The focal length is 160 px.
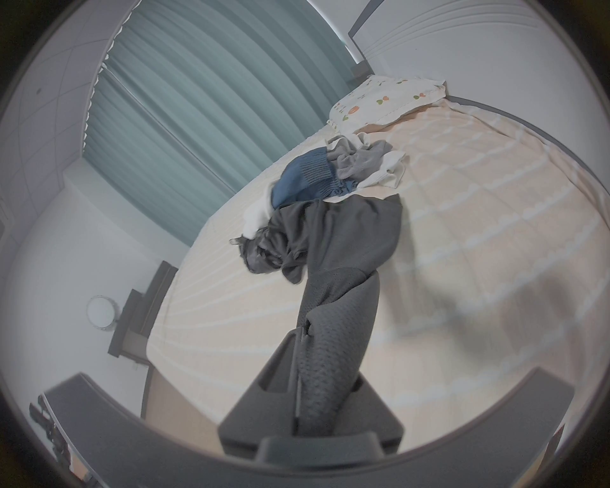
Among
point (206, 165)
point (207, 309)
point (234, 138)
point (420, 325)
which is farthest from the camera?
point (206, 165)

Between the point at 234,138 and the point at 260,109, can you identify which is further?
the point at 234,138

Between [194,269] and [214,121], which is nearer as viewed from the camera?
[194,269]

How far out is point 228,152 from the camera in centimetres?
143.3

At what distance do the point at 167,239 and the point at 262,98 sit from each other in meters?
2.570

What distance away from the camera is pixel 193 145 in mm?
1345

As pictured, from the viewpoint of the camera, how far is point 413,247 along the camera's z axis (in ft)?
0.692

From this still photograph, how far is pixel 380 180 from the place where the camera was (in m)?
0.309

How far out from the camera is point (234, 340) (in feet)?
1.076

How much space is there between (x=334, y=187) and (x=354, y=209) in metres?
0.166

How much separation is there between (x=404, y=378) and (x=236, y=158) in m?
1.867

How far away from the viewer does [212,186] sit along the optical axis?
1.713 metres

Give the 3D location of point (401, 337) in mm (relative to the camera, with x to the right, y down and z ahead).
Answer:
(112, 107, 157)

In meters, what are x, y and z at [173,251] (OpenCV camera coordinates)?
(-2.198, 0.125, 2.333)

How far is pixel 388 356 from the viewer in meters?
0.154

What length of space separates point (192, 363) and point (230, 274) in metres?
0.318

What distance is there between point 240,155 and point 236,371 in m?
1.728

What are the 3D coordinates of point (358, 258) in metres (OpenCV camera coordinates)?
(0.065, 0.017, 0.190)

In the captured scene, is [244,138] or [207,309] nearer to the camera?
[207,309]

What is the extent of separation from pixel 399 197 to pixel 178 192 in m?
2.418

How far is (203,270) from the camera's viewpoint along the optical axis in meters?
0.743

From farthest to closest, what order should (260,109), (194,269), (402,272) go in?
(260,109) → (194,269) → (402,272)

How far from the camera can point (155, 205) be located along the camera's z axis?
191.0 centimetres
